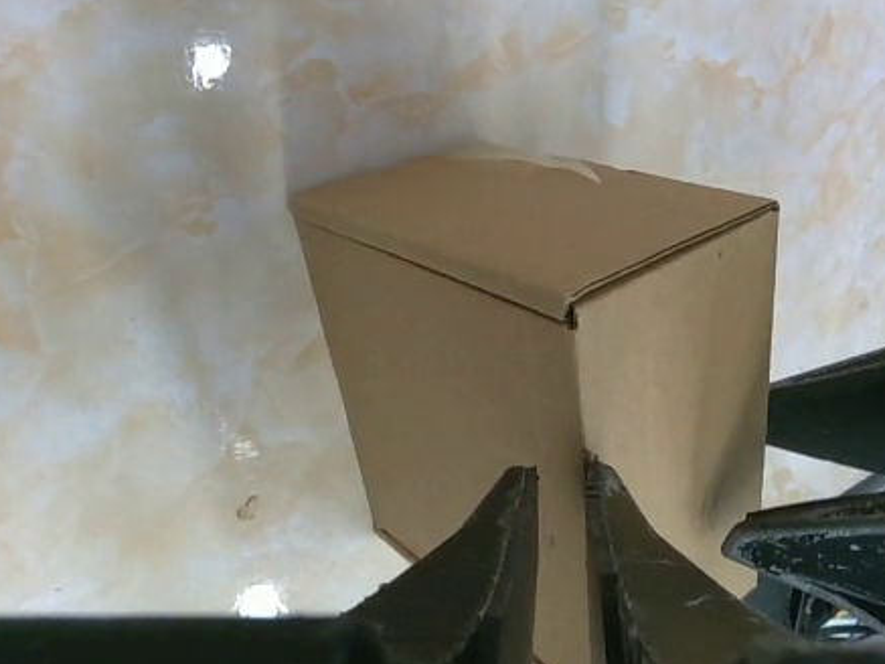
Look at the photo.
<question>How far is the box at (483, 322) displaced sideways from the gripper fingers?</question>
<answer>Left by 14 millimetres</answer>
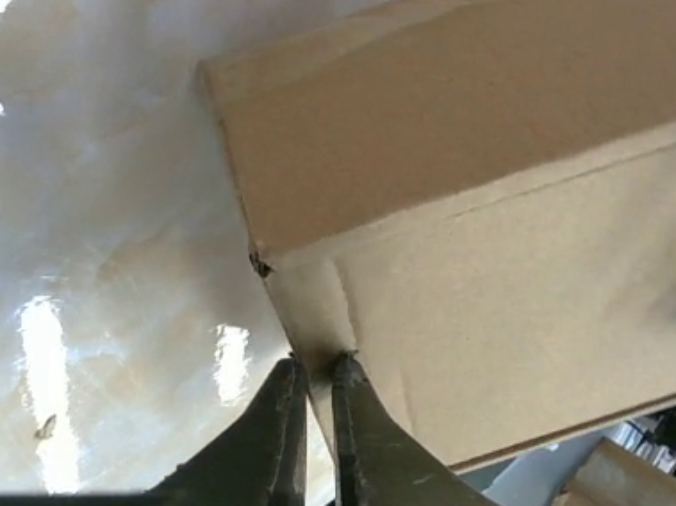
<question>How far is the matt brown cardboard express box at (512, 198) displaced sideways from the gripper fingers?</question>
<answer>Right by 33 millimetres</answer>
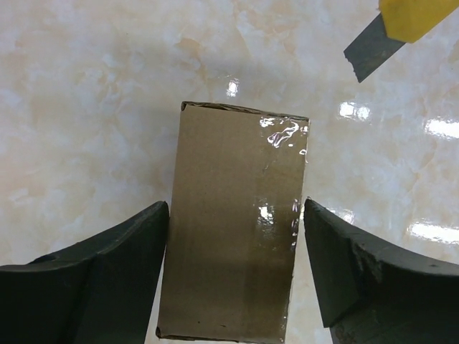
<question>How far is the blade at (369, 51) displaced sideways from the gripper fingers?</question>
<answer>Right by 49 millimetres</answer>
